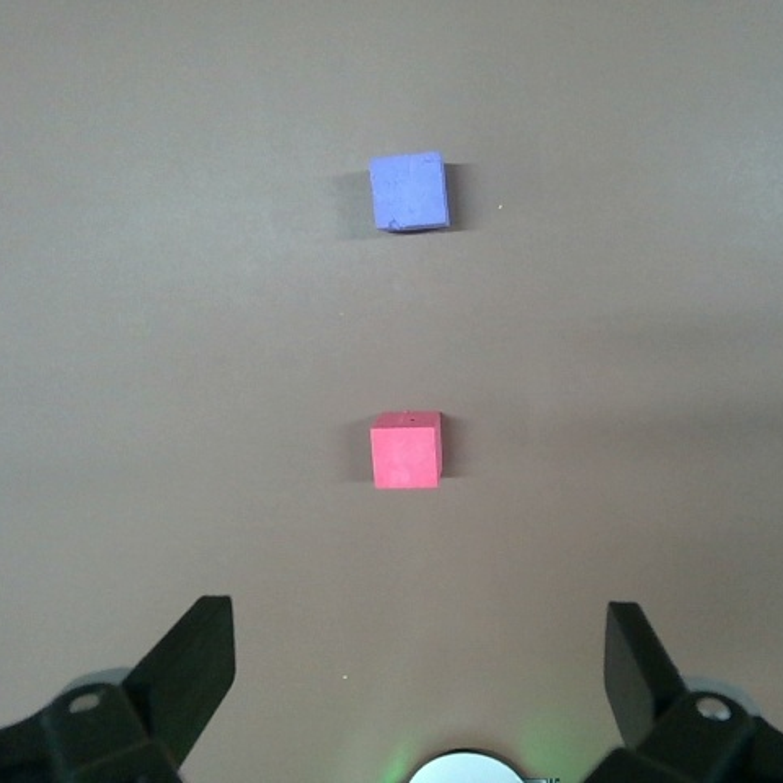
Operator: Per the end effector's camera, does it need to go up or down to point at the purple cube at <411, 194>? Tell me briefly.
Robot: Up, in the image.
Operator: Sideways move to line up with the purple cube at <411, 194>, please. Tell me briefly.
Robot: Estimate: 3.1 cm left.
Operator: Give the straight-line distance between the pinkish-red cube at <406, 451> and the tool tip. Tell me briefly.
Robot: 42.4 cm, roughly.
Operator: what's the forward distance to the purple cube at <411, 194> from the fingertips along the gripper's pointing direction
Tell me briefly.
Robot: Looks like 38.8 cm.
